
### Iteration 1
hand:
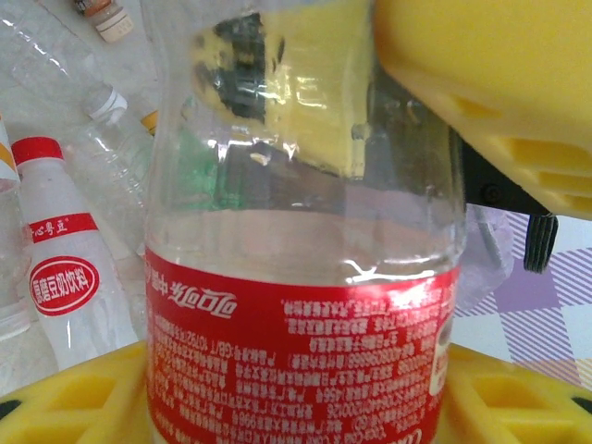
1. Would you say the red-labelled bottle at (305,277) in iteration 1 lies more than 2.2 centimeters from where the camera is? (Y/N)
Y
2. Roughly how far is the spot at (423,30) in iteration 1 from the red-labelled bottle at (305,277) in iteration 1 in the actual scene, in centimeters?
3.0 centimeters

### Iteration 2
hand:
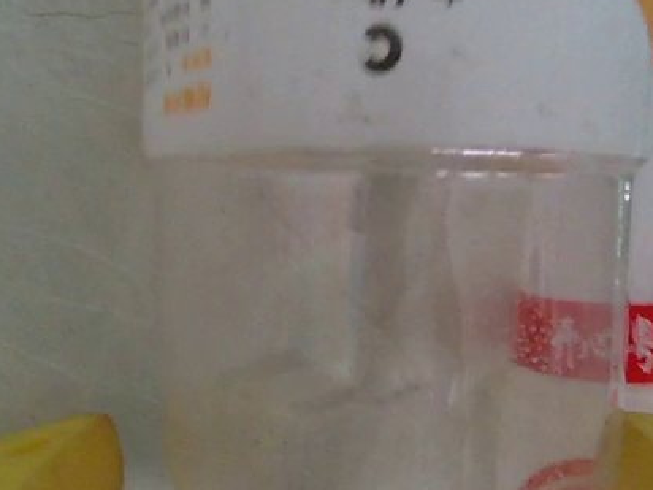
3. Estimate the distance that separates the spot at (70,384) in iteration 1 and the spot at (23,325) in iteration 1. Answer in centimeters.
17.9 centimeters
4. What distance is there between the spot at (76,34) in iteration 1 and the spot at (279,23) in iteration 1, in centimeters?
37.0 centimeters
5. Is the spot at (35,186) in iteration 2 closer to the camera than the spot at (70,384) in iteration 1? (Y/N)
N
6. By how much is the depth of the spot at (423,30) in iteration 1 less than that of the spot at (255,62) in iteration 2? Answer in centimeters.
2.9 centimeters
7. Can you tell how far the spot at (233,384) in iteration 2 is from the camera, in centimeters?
11.0 centimeters
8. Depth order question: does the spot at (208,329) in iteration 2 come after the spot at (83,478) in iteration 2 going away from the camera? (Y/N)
Y
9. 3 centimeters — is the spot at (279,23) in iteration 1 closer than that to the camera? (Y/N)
N
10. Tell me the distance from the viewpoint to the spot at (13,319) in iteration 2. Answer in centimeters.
9.9 centimeters
